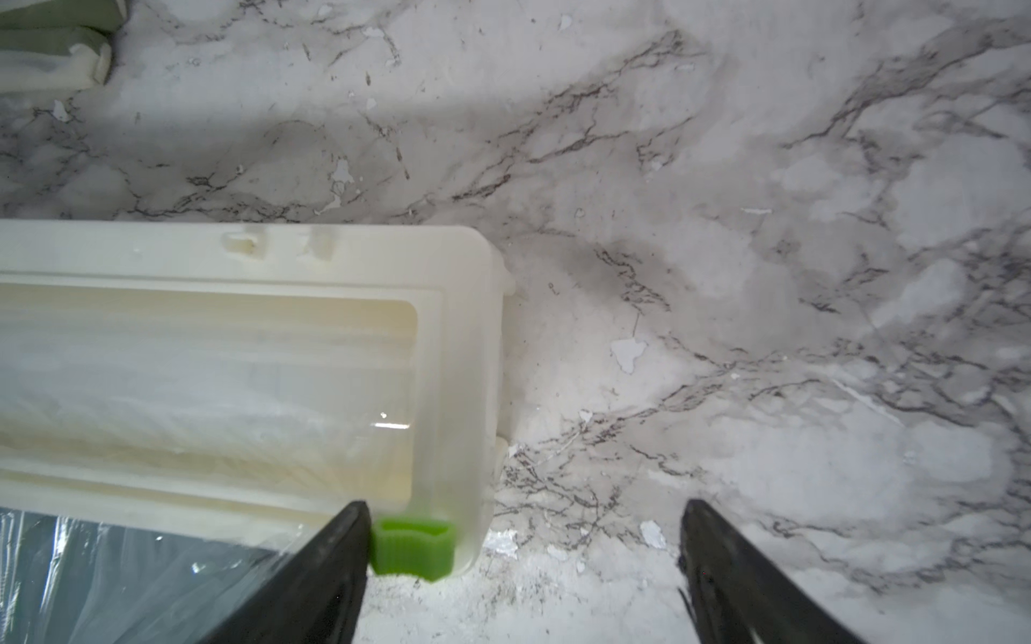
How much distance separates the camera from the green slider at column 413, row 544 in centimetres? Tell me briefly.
Estimated at 9.3 cm.
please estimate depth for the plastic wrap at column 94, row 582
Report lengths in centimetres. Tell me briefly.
I'd say 20.6 cm.
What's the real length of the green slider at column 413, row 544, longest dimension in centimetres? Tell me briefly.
Around 2.1 cm, longest side.
